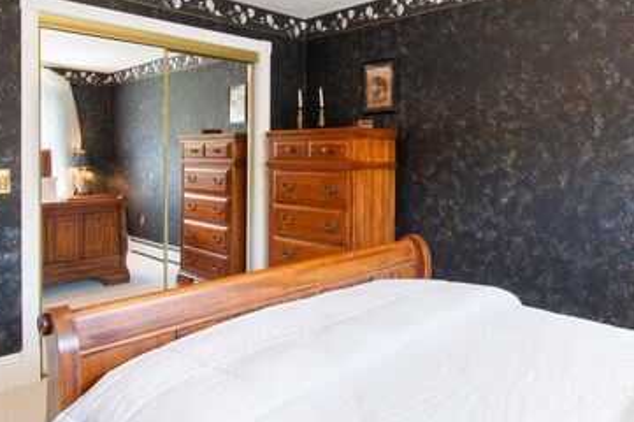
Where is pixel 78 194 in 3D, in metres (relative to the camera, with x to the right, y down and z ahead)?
(-1.58, -0.13, 3.34)

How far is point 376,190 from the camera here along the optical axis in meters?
3.49

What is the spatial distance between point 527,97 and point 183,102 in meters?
2.45

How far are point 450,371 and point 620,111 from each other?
78.6 inches

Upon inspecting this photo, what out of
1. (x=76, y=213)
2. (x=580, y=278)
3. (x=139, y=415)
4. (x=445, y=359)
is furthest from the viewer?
(x=76, y=213)

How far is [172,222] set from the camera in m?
3.86

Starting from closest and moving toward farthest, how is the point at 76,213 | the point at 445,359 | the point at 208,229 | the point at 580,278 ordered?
the point at 445,359 → the point at 580,278 → the point at 76,213 → the point at 208,229

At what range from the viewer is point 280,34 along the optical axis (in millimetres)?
4152

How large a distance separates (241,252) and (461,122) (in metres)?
2.04

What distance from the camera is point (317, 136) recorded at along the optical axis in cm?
350

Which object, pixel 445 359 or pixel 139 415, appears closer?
pixel 139 415

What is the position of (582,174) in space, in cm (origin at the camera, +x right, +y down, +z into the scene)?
(152, -21, 274)

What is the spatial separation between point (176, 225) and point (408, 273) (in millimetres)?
2112

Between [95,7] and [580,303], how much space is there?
136 inches

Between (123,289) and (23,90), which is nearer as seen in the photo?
(23,90)

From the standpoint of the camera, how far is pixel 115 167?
353 centimetres

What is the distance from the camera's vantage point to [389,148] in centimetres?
354

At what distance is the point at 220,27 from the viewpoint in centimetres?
375

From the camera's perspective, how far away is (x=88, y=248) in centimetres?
343

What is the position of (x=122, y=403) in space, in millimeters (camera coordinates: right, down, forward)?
(-449, 439, 1211)

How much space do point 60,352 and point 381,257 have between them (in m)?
1.37

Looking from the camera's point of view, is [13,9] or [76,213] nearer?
[13,9]

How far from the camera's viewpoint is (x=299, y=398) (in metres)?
1.23
